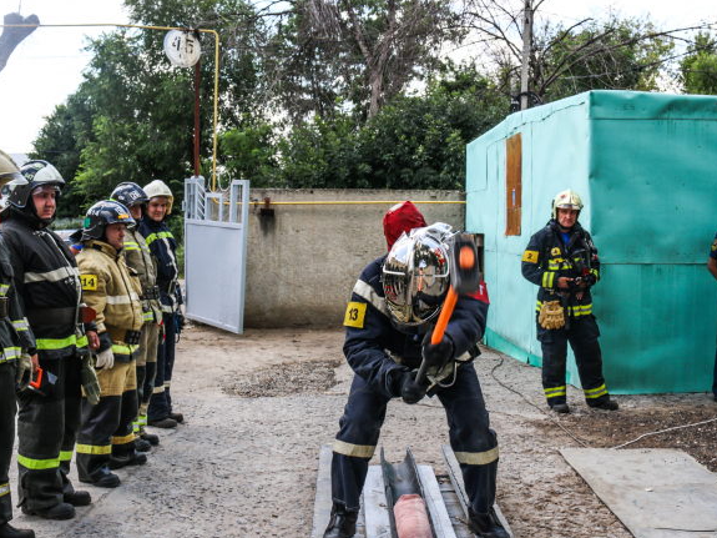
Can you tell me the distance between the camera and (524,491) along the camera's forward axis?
4.80 metres

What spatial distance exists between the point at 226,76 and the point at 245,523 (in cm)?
3080

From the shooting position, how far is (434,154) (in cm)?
1443

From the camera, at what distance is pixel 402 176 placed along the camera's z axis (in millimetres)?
14315

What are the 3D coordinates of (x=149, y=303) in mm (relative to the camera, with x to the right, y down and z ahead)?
(-1676, 283, 5864)

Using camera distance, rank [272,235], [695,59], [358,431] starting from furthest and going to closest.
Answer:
[695,59] → [272,235] → [358,431]

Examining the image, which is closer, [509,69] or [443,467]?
[443,467]

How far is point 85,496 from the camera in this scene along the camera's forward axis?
15.0 ft

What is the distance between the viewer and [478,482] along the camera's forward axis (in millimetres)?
3732

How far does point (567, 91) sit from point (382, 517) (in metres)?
22.8

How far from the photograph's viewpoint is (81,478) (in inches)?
196

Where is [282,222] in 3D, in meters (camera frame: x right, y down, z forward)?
(-1.29, -0.78, 12.47)

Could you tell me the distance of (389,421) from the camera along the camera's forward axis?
6.65m

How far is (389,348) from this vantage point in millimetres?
3857

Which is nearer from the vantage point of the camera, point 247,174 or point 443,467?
point 443,467

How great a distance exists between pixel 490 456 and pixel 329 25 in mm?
18957

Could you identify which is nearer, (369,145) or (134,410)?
(134,410)

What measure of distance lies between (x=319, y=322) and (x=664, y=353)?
21.2 feet

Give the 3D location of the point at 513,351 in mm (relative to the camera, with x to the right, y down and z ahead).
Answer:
(2181, 1160, 10086)

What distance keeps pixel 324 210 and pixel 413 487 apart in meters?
8.37

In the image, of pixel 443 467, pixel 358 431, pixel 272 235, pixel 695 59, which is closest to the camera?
pixel 358 431

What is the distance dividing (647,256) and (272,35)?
17402mm

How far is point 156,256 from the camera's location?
6325 mm
